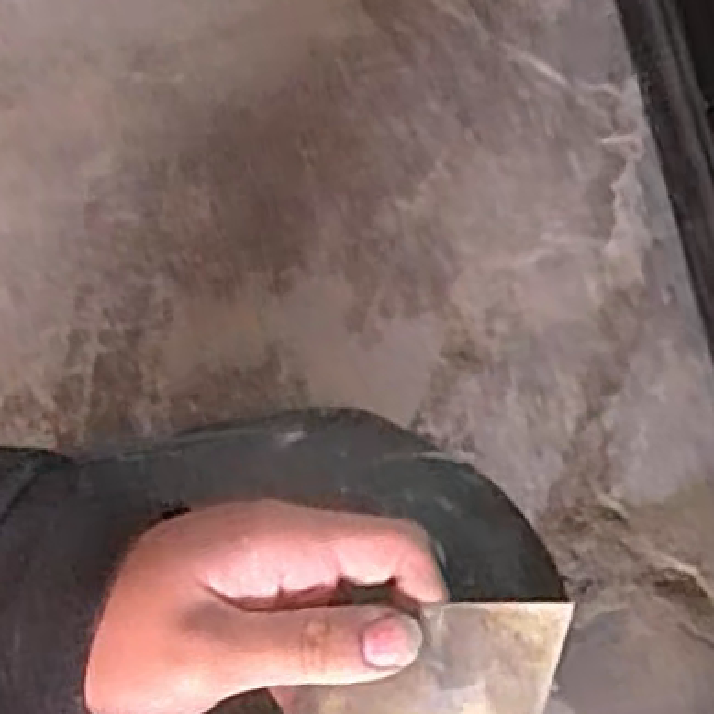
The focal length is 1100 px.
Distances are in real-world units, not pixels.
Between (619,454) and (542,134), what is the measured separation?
302 mm

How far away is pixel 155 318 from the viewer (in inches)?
35.59

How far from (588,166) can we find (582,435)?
0.860ft

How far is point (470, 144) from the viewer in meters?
0.985

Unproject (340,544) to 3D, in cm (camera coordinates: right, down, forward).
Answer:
(-0.5, 5.8, 33.9)

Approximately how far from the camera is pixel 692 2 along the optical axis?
2.218 ft

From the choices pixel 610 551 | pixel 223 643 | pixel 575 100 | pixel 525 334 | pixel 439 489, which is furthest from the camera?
pixel 575 100

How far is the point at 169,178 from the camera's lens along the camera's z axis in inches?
37.45

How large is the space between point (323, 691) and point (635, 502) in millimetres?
531

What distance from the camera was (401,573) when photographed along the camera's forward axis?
13.65 inches

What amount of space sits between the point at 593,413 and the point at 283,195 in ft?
1.050

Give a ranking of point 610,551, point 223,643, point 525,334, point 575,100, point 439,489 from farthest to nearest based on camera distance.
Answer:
point 575,100 → point 525,334 → point 610,551 → point 439,489 → point 223,643

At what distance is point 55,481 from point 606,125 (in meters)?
0.743

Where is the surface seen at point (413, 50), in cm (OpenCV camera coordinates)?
(5.2, -28.2, 104.2)

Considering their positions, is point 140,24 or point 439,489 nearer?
point 439,489

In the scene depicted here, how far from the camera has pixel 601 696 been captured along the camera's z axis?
2.497 feet

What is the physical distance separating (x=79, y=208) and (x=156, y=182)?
0.225 feet

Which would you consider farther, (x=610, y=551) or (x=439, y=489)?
(x=610, y=551)

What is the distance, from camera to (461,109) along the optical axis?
1.004 meters

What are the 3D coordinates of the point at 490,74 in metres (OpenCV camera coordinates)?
(0.121, -0.254, 1.021)

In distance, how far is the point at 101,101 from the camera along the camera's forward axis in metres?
0.984

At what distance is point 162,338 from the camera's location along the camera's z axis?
897mm
